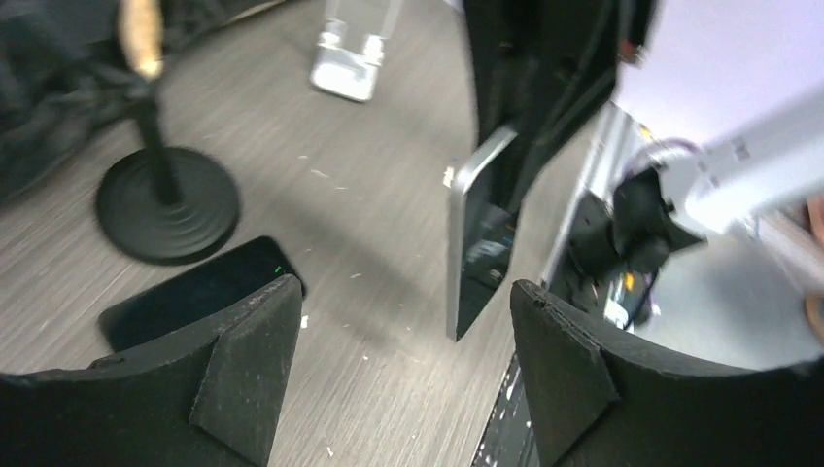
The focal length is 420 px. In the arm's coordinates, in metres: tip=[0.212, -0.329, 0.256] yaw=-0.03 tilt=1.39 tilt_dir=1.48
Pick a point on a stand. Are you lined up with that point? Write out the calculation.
Stand: at (167, 206)
Going straight down, the gripper lands at: (313, 389)
Error right in the image ≈ -0.140 m
Error up in the image ≈ 0.135 m
Image right, in the arm's axes = (cos(yaw), sin(yaw)) = (cos(-0.03), sin(-0.03)) = (1.000, -0.030)
Image up, in the arm's axes = (-sin(yaw), cos(yaw)) = (0.030, 1.000)
Move = error right × image right + error up × image up = -0.140 × (1.000, -0.030) + 0.135 × (0.030, 1.000) = (-0.136, 0.139) m
New position = tip + move = (0.212, -0.329) + (-0.136, 0.139) = (0.076, -0.190) m
Distance to move = √((-0.136)² + 0.139²) = 0.194 m
Lined up (within 0.02 m)? 0.194 ≥ 0.02, so no
